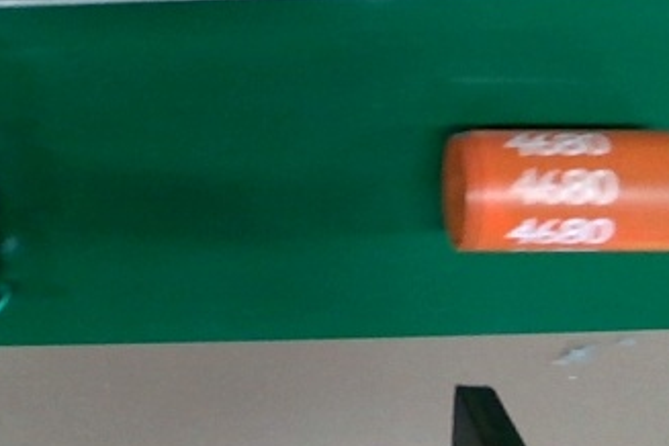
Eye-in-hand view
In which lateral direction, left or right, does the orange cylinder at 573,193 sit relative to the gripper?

Right

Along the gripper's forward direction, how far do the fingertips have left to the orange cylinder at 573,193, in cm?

Approximately 11.6cm

